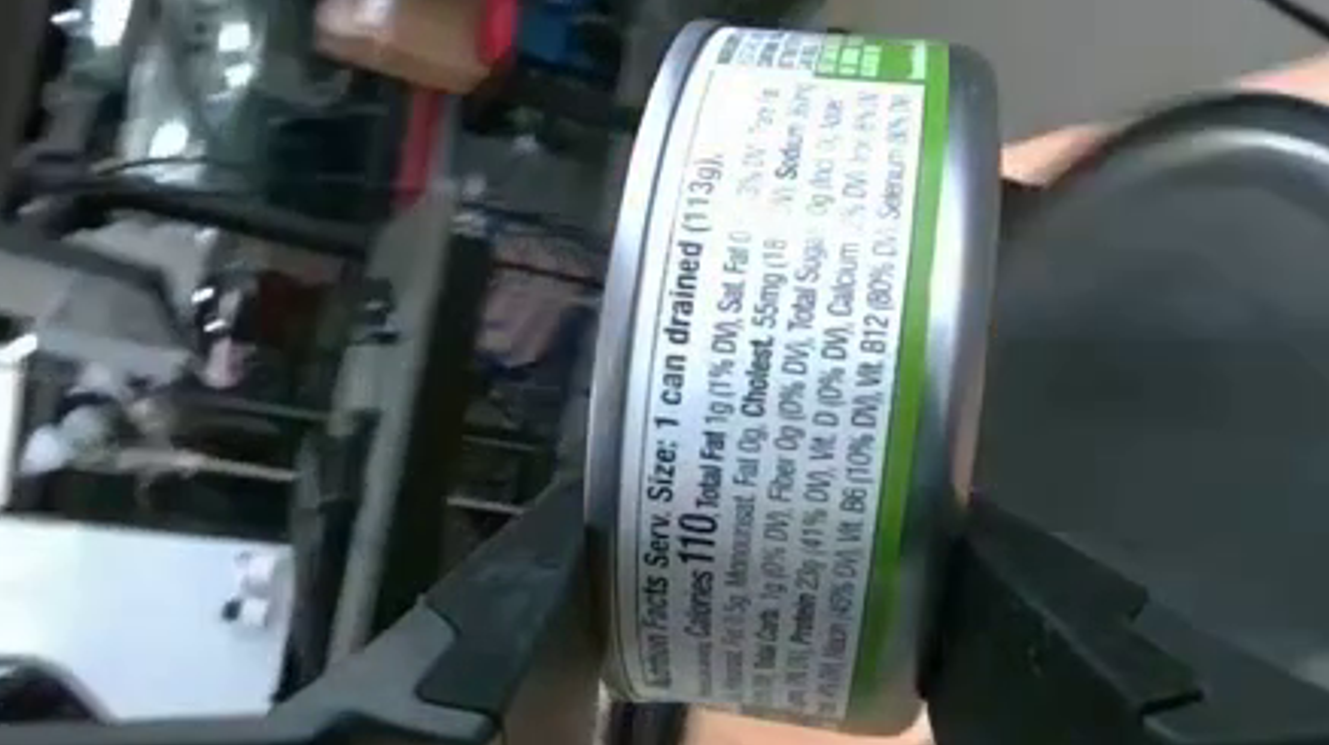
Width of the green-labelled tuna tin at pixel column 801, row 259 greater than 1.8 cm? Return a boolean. True
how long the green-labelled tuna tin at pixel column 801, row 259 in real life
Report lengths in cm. The true length of the green-labelled tuna tin at pixel column 801, row 259, not its pixel size, is 6.7 cm.
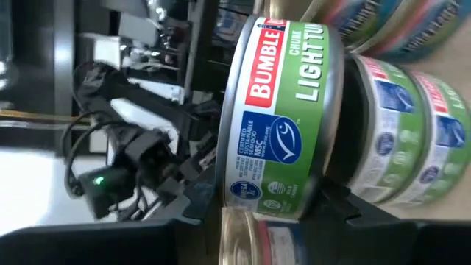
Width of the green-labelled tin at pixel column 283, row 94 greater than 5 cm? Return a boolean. False
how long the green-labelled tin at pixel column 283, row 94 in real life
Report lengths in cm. The true length of the green-labelled tin at pixel column 283, row 94, not its pixel size, is 7.3 cm.
